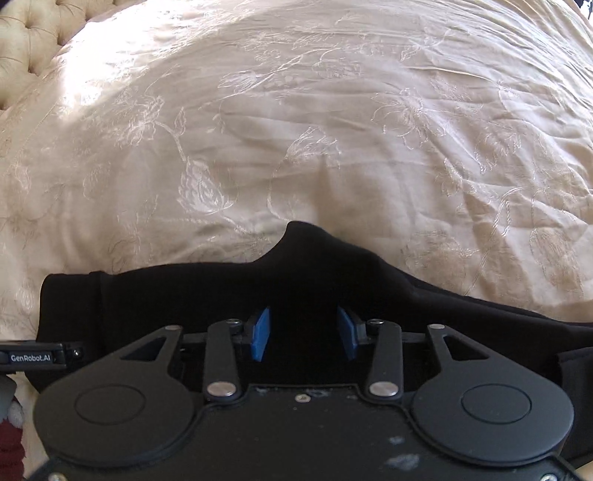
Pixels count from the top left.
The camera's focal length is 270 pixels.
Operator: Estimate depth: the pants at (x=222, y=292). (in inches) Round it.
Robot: 6
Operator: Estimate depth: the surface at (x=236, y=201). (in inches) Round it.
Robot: 8
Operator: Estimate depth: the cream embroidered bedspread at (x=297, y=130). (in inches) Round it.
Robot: 9
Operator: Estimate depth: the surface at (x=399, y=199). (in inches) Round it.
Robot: 7
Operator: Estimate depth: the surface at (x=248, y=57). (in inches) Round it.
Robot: 12
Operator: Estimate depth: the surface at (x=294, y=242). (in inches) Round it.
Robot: 5
